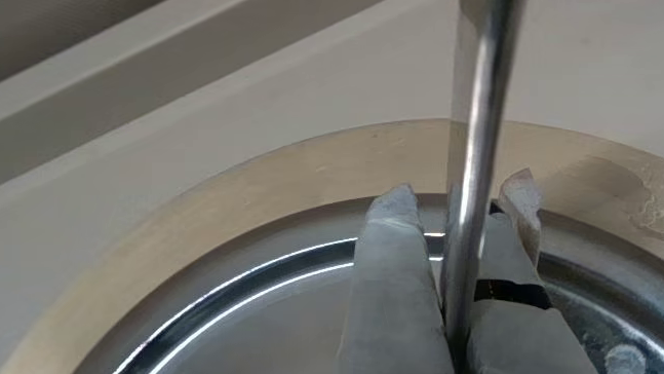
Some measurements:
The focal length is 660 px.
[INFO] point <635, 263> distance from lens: 17 centimeters.
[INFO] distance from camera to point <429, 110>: 22 centimeters.
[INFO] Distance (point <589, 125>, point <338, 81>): 8 centimeters.
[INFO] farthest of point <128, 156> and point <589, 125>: Point <128, 156>.
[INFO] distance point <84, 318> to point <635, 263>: 16 centimeters.
